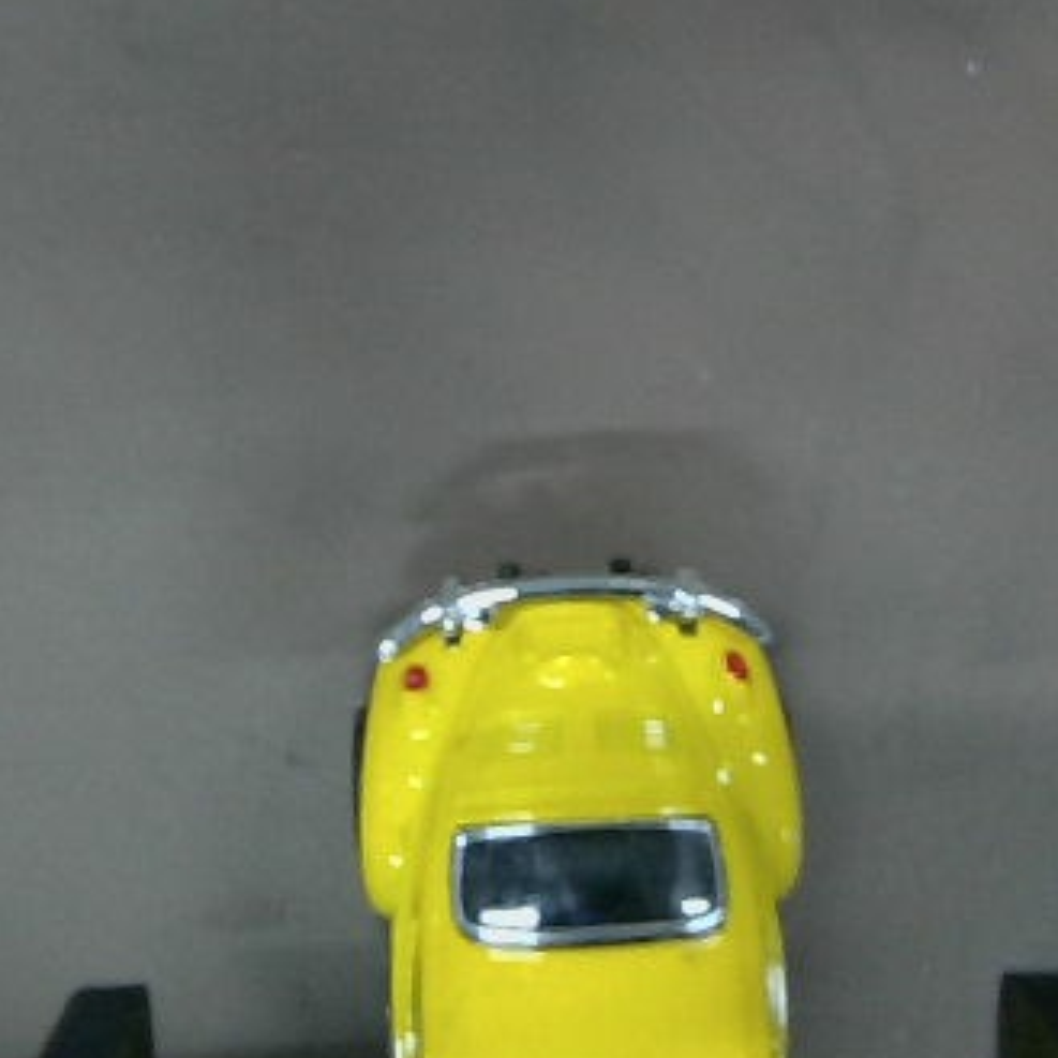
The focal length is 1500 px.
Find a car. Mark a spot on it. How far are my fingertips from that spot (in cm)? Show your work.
Where the fingertips would meet: at (566, 1021), depth ≈ 16.0 cm
Car: at (590, 950), depth ≈ 13.9 cm
Forward = object depth − fingertip depth = 13.9 − 16.0 = -2.1 cm
Right of the fingertips ≈ 0.1 cm
Down from the fingertips ≈ -1.4 cm
Straight-line distance = √(forward² + right² + down²) = √((-2.1)² + 0.1² + (-1.4)²) = 2.5 cm
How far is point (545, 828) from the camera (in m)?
0.142
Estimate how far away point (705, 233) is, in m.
0.156
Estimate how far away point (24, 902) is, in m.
0.182
